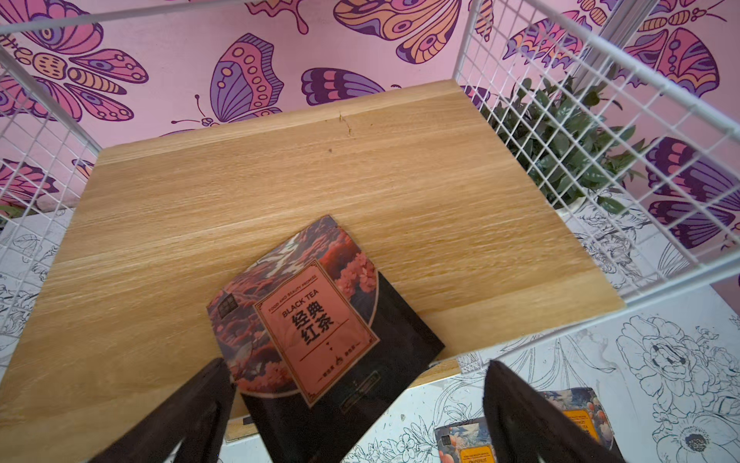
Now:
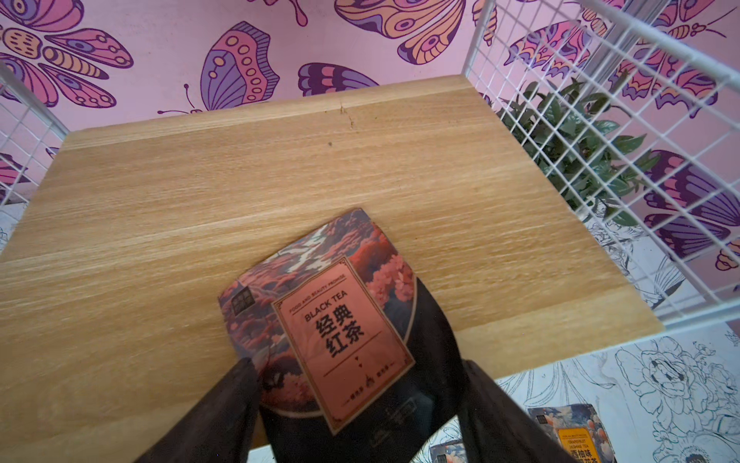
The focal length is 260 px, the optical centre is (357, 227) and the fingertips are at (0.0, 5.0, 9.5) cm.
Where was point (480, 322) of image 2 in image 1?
[461, 303]
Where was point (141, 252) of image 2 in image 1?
[170, 251]
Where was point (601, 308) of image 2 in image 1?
[569, 289]
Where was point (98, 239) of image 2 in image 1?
[133, 241]
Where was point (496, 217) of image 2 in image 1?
[479, 211]
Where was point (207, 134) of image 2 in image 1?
[221, 146]
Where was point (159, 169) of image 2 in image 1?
[180, 179]
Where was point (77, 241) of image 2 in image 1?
[116, 244]
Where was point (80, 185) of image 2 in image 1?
[115, 195]
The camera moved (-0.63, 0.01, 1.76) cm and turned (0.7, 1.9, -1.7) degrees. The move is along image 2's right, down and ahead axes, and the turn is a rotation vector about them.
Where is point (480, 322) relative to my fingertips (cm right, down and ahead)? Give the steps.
Match in image 1: (461, 303)
Lens distortion: small
Corrected for the turn = (461, 303) rotated by (-0.7, -1.9, 1.7) degrees = (449, 308)
Parallax in x = 449 - 480 = -31 px
Pixels from centre = 449 - 357 = 92 px
Depth = (focal length × move right - pixels from centre × move ahead) / parallax = (260 × (-0.63) - 92 × 1.76) / (-31) = (-163.8 - 161.92) / (-31) = -325.72 / (-31) = 10.5 cm
Right of the camera ≈ 5.0 cm
Down from the camera ≈ 3.6 cm
Offset = (right, down, depth) - fingertips = (5.0, 3.6, 10.5) - (0.0, 5.0, 9.5) = (5.0, -1.4, 1.0) cm
Would the fingertips close on that exact spot? no
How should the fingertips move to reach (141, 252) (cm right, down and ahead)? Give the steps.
Match in image 1: (170, 251)
Lens distortion: small
Corrected for the turn = (170, 251) rotated by (-0.7, -1.9, 1.7) degrees = (156, 249)
Parallax in x = 156 - 141 = 15 px
Pixels from centre = 156 - 357 = -201 px
Depth = (focal length × move right - pixels from centre × move ahead) / parallax = (260 × (-0.63) - (-201) × 1.76) / 15 = (-163.8 - (-353.76)) / 15 = 189.96 / 15 = 12.7 cm
Right of the camera = (x - centre x) × depth / focal length = (141 - 357) × 12.7 / 260 = -10.6 cm
Down from the camera = (y - centre y) × depth / focal length = (252 - 227) × 12.7 / 260 = 1.2 cm
Offset = (right, down, depth) - fingertips = (-10.6, 1.2, 12.7) - (0.0, 5.0, 9.5) = (-10.6, -3.8, 3.2) cm
Would the fingertips close on that exact spot? no
